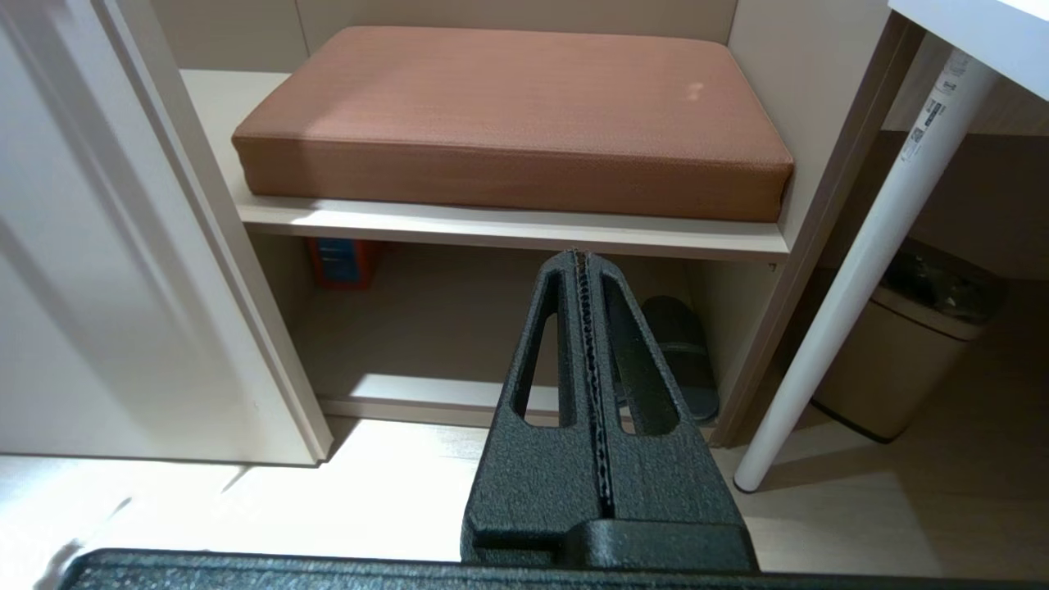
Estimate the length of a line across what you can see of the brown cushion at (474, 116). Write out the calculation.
Physical size ≈ 65.5 cm
Opposite edges: (260, 105), (776, 132)
Size in the image = √((776 − 260)² + (132 − 105)²) = 517 px
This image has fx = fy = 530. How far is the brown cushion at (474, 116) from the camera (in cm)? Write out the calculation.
Distance = focal length × physical size / size in the image = 530 × 65.5 / 517 = 67.1 cm
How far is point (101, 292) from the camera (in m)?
0.617
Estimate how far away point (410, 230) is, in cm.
65.1
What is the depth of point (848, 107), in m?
0.502
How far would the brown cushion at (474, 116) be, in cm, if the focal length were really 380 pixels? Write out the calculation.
Distance = focal length × physical size / size in the image = 380 × 65.5 / 517 = 48.1 cm
